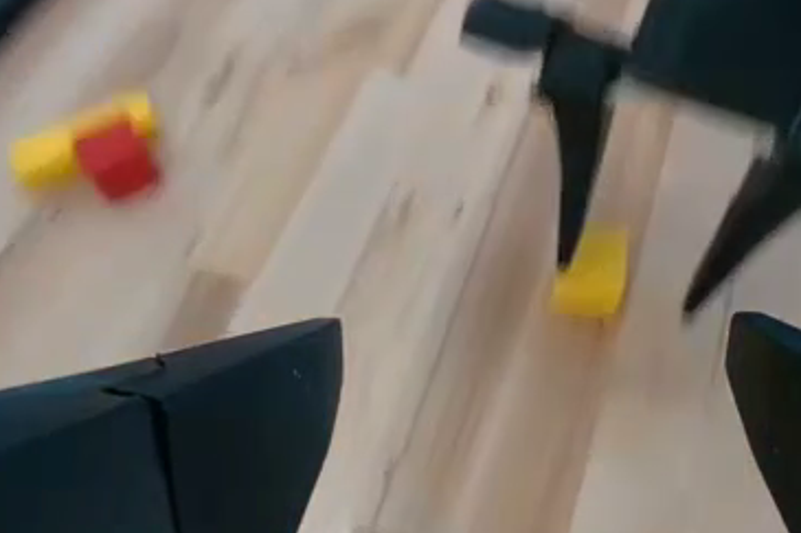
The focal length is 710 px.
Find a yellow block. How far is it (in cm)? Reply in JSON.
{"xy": [587, 290], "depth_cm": 31.8}
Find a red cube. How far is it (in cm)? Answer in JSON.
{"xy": [115, 150], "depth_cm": 35.6}
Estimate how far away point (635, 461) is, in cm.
30.2
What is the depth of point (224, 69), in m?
0.421
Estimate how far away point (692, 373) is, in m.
0.322
